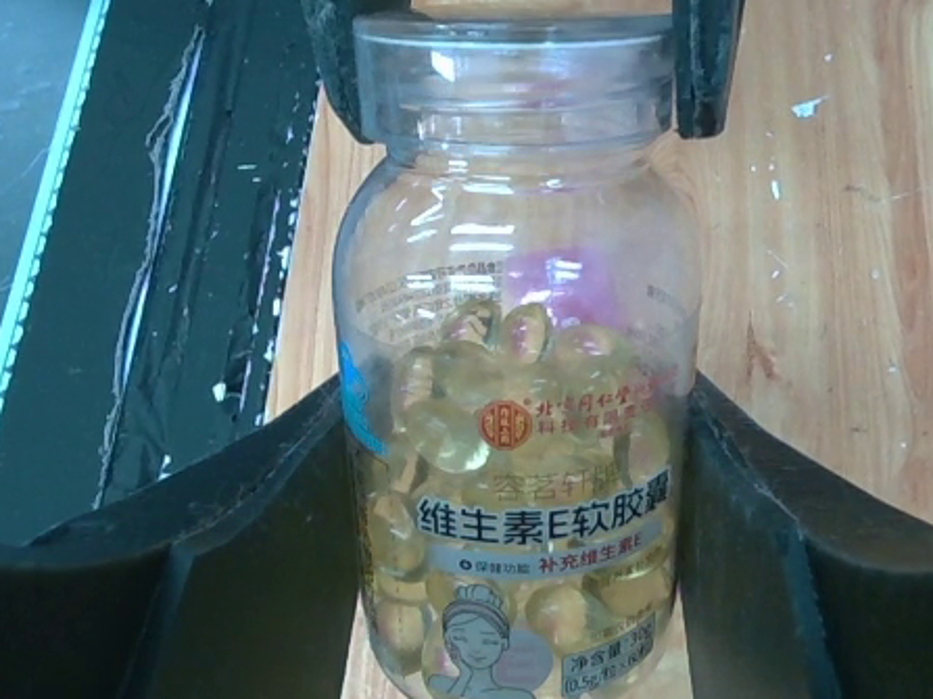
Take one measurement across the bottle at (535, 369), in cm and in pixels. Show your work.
True span ≈ 4.6 cm
Edges: (341, 369), (694, 369)
Span in the image = 694 − 341 = 353 px
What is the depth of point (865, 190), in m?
0.344
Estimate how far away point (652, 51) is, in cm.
9.2
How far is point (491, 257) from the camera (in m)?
0.091
